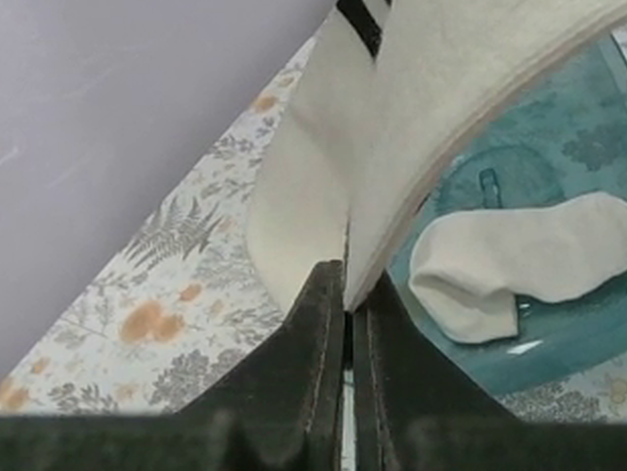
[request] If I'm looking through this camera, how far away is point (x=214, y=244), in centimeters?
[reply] Around 78.9cm
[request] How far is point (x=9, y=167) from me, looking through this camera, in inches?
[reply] Around 32.1in
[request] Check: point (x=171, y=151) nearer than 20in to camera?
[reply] No
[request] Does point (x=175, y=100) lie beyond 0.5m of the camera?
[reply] Yes
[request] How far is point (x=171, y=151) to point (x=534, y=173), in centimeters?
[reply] Around 45.7cm
